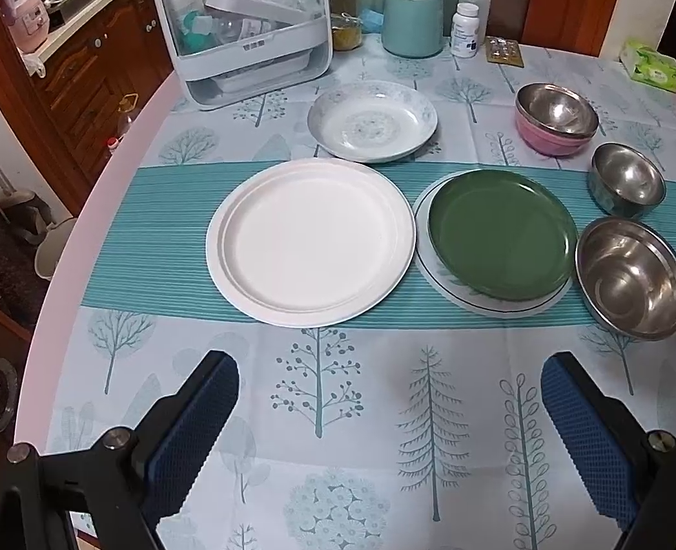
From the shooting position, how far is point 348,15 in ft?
2.188

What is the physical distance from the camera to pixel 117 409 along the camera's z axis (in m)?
0.357

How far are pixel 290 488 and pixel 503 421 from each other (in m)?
0.200

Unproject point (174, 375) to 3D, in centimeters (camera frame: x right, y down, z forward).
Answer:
(-16.9, 10.4, 37.5)

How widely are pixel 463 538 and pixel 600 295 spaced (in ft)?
0.961

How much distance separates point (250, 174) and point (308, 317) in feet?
0.751

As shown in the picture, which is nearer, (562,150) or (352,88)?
(562,150)

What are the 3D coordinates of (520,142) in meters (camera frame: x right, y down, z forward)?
(0.258, -0.188, 0.503)

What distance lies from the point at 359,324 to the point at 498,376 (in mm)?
144

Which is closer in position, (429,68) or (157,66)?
(429,68)

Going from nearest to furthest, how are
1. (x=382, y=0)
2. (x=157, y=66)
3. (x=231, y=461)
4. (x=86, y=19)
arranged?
(x=231, y=461)
(x=382, y=0)
(x=86, y=19)
(x=157, y=66)

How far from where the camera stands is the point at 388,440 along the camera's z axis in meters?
0.327

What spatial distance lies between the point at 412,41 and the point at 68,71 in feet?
4.259

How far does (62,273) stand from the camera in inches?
17.82

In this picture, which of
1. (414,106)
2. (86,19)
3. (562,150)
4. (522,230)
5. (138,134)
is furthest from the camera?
(86,19)

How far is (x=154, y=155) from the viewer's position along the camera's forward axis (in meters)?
0.551

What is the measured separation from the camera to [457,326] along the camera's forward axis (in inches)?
14.81

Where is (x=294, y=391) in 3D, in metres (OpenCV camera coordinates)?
(-0.042, 0.108, 0.358)

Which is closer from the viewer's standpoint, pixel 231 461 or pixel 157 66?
pixel 231 461

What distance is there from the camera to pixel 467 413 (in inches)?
13.07

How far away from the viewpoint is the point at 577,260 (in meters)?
0.343

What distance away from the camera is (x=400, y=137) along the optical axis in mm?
511

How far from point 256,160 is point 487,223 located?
312 mm
